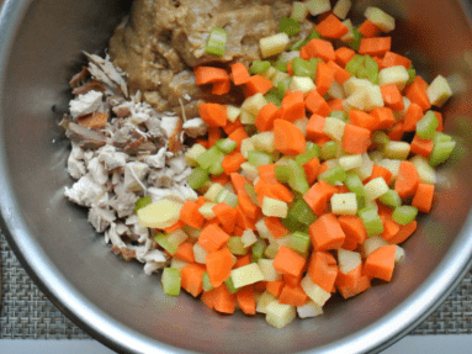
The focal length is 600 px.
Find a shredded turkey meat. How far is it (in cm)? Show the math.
Position in the image: (123, 157)
Endpoints: (96, 56), (148, 273)
Apparent span = √((148 - 96)² + (273 - 56)²) = 223 px
True span ≈ 16.1 cm
Distance = focal length × true span / apparent span = 600 × 16.1 / 223 = 43.3 cm
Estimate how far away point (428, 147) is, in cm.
41.2
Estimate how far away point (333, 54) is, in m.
0.436
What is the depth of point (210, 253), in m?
0.406
